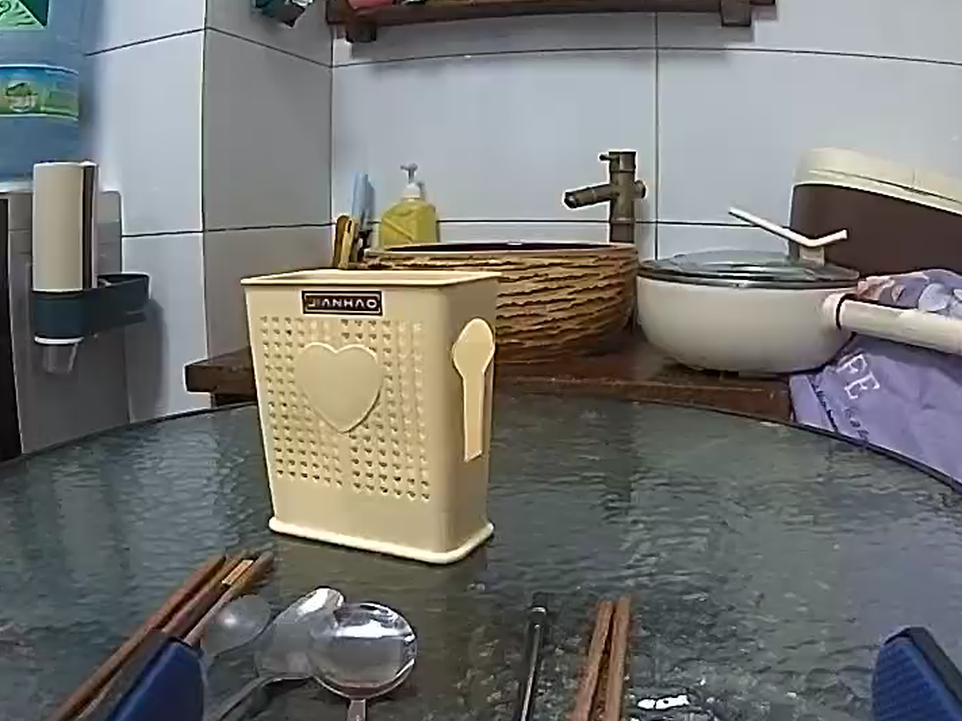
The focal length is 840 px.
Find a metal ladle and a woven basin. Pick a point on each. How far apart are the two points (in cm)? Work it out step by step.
Metal ladle: at (364, 652), depth ≈ 32.4 cm
Woven basin: at (567, 298), depth ≈ 104.1 cm
Gap across the image ≈ 25.1 cm
Depth gap = 104.1 - 32.4 = 71.7 cm
Distance = sqrt(gap across the image^2 + depth gap^2) = sqrt(25.1^2 + 71.7^2) = 76.0 cm
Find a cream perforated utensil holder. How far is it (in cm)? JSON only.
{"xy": [371, 365], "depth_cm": 44.5}
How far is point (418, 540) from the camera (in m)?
0.463
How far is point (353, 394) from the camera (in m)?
0.454
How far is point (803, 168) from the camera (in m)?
1.153
